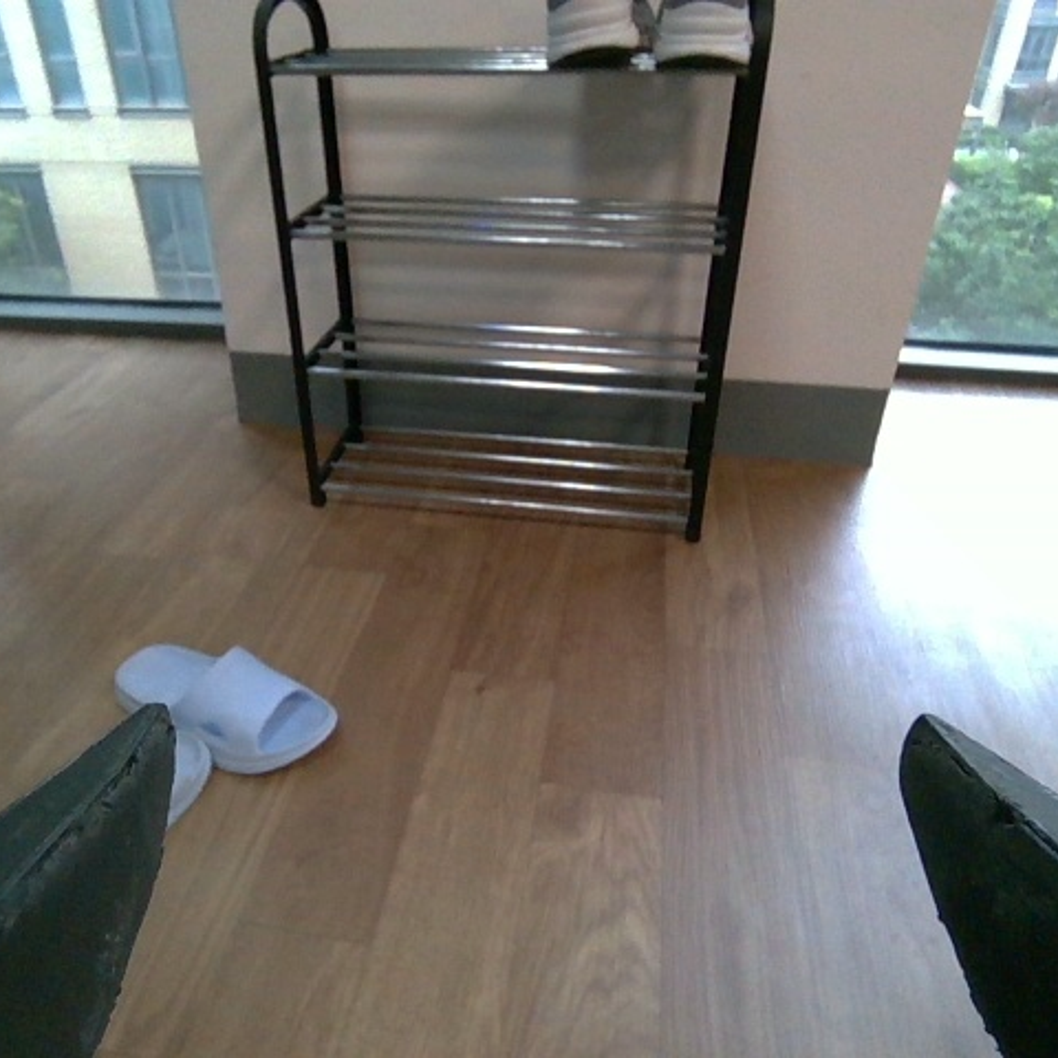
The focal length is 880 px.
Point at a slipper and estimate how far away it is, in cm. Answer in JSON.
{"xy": [258, 721], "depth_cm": 74.7}
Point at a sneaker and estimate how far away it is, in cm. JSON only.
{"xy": [710, 34], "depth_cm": 71.6}
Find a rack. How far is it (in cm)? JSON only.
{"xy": [446, 468], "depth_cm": 120.3}
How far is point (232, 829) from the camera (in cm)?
71.0
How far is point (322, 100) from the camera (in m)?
1.036
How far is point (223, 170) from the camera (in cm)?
113.1
